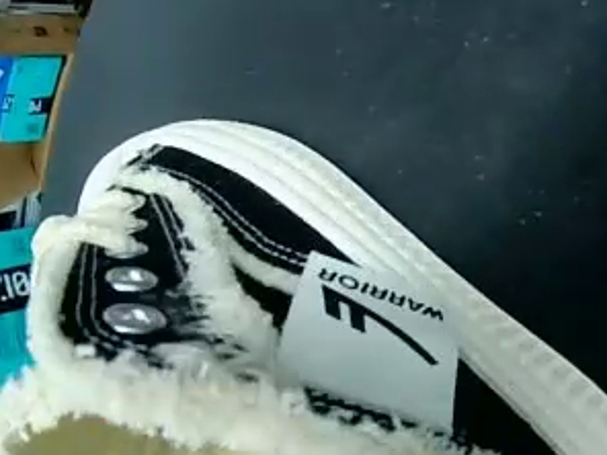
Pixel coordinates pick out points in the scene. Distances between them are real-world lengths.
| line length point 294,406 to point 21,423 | 0.045 m |
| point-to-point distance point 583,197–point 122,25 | 0.321 m |
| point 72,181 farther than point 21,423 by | 0.306 m |
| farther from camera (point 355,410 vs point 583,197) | point 583,197 |
